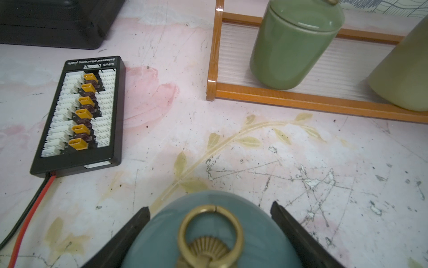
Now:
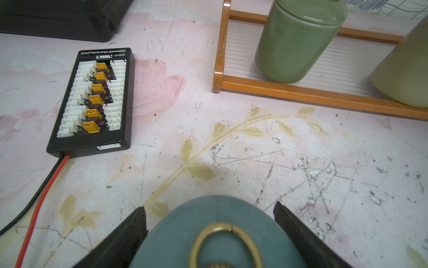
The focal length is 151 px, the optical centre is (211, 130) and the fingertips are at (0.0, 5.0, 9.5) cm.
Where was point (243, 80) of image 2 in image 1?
[238, 87]
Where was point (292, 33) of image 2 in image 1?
[287, 40]
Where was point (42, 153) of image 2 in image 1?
[27, 174]
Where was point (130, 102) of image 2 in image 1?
[121, 114]
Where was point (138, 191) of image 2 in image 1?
[130, 210]
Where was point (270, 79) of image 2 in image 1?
[266, 85]
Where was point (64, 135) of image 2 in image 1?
[50, 154]
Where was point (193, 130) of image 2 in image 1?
[187, 142]
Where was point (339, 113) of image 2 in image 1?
[337, 118]
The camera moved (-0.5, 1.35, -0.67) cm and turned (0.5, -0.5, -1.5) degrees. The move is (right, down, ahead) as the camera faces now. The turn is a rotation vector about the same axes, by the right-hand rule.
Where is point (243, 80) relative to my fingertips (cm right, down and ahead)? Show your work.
In image 1: (238, 87)
Lens distortion: small
With the camera's turn undone = (238, 87) rotated by (-0.5, 0.5, 1.5) degrees = (240, 89)
Parallax in y = 89 − 80 = 9 px, too small to triangulate
Depth ≈ 19.3 cm
Right of the camera ≈ 4.1 cm
Down from the camera ≈ -6.0 cm
Offset = (right, down, depth) − fingertips = (4.1, -6.0, 19.3) − (0.0, 5.0, 9.5) = (4.1, -11.0, 9.8) cm
Is that point where the fingertips would close? no
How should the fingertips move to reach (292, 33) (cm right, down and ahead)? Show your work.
In image 1: (287, 40)
Lens distortion: small
With the camera's turn undone = (287, 40) rotated by (-0.5, 0.5, 1.5) degrees = (291, 43)
Parallax in y = 43 − 33 = 10 px
Pixels from centre = 43 − 130 = -87 px
Depth = (focal length × move down − pixels from centre × move ahead) ÷ parallax = (151 × 1.35 − (-87) × (-0.67)) ÷ 10 = (203.85 − 58.29) ÷ 10 = 145.56 ÷ 10 = 14.6 cm
Right of the camera ≈ 8.0 cm
Down from the camera ≈ -8.8 cm
Offset = (right, down, depth) − fingertips = (8.0, -8.8, 14.6) − (0.0, 5.0, 9.5) = (8.0, -13.8, 5.1) cm
Is that point where the fingertips would close? no
